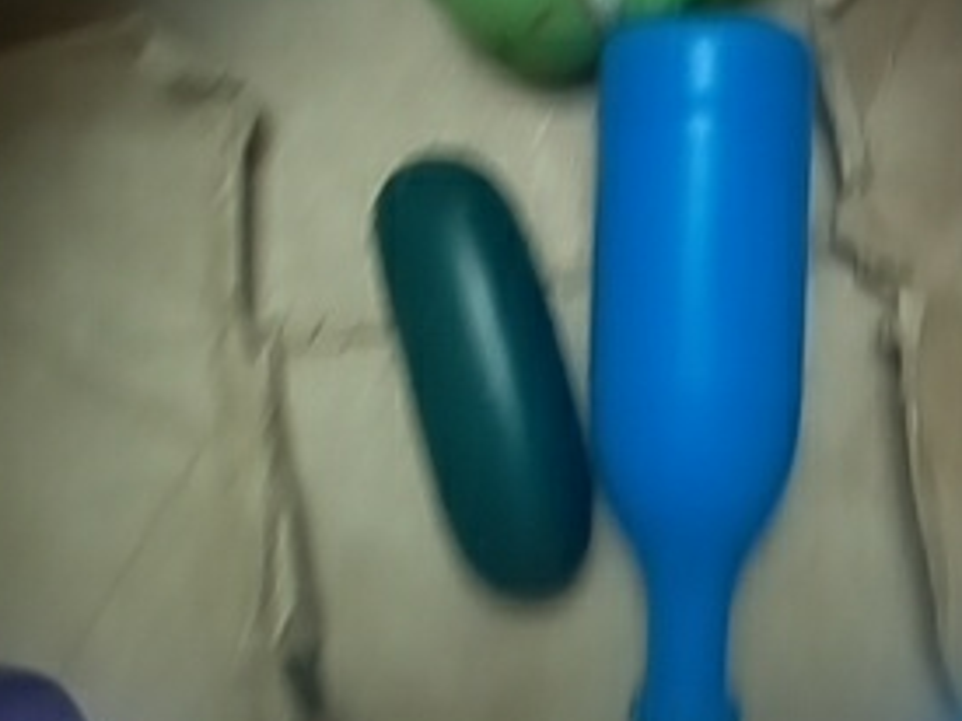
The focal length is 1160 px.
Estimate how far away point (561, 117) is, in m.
0.200
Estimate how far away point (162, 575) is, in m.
0.192
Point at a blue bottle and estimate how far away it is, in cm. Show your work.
Location: (708, 96)
Edges: (593, 381), (800, 388)
Size in the image = sqrt((800 - 593)^2 + (388 - 381)^2) = 207 px
Real size ≈ 3.2 cm
Depth = focal length * real size / size in the image = 1160 * 3.2 / 207 = 17.9 cm
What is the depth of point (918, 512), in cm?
19.3
